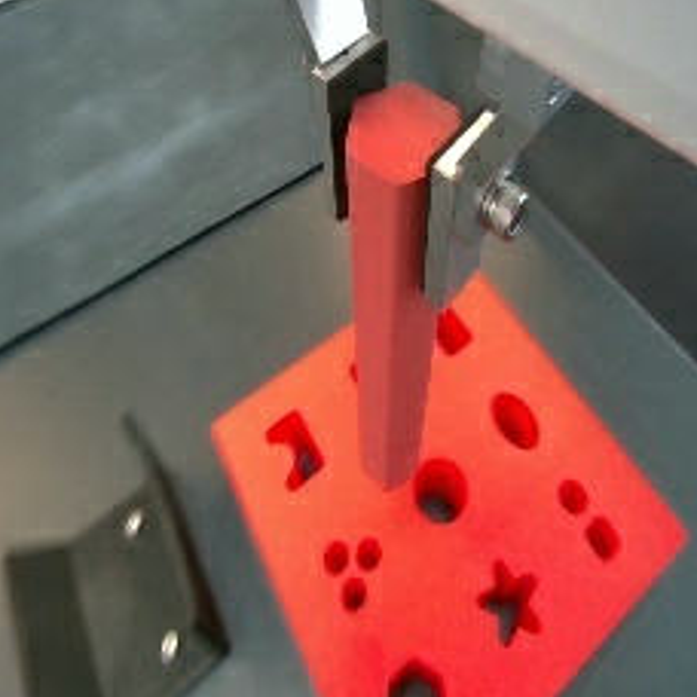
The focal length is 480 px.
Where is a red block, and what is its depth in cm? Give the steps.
Position in the image: (542, 518)
Edge pixels: (290, 628), (594, 416)
Apparent size = √((594 − 290)² + (628 − 416)²) = 371 px
Real size ≈ 22.9 cm
Depth = focal length × real size ÷ apparent size = 480 × 22.9 ÷ 371 = 29.6 cm
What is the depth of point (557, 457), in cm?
32.3
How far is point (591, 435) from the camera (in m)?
0.330
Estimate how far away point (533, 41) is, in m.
0.074
